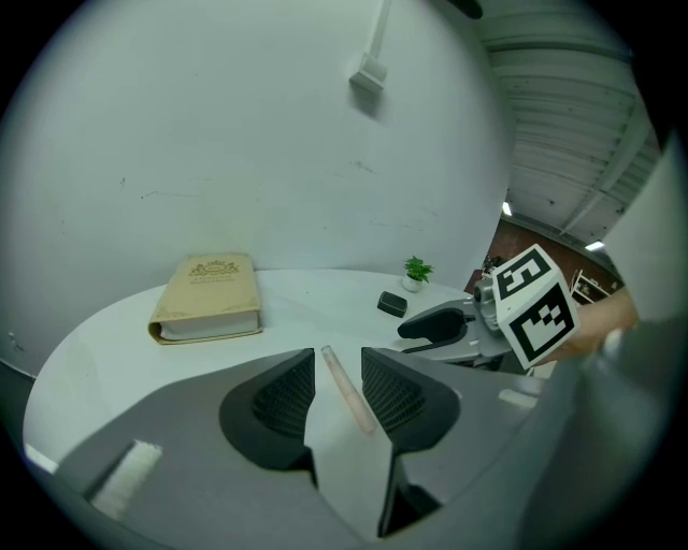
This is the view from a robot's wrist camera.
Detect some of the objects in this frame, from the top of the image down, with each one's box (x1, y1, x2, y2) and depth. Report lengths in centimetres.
- beige hardcover book: [148, 255, 261, 344]; 20.5 cm
- green potted plant: [402, 256, 433, 292]; 45.0 cm
- small black case: [377, 291, 407, 318]; 35.8 cm
- clear plastic tube: [321, 346, 376, 435]; 14.8 cm

